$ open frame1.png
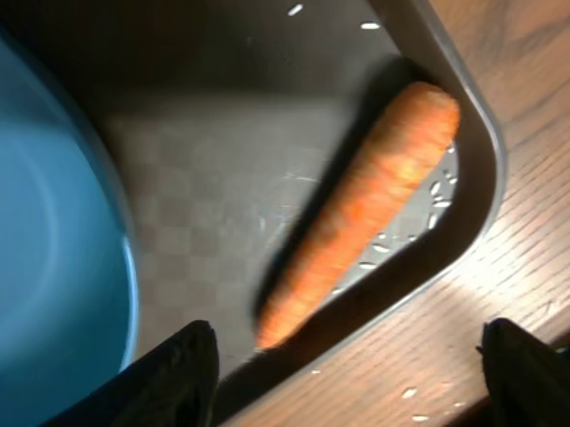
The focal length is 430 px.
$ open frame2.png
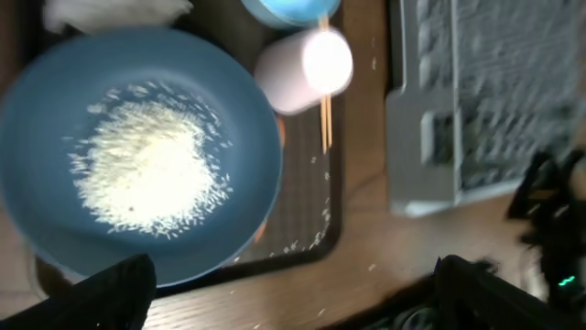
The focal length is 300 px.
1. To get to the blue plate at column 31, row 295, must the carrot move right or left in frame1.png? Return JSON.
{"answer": "left"}
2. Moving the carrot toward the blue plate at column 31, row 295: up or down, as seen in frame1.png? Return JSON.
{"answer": "down"}
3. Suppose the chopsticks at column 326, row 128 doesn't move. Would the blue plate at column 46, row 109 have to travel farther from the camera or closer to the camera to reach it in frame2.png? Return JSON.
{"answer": "farther"}
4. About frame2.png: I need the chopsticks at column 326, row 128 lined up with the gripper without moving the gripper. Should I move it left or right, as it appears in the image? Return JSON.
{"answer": "left"}
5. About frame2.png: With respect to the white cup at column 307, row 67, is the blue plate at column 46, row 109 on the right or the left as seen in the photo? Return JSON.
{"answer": "left"}
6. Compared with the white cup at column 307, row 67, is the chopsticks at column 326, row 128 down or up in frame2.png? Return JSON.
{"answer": "down"}
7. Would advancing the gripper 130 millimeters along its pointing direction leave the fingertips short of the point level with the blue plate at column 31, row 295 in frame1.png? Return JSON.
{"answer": false}
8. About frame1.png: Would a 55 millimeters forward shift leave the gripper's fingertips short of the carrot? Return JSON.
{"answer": true}
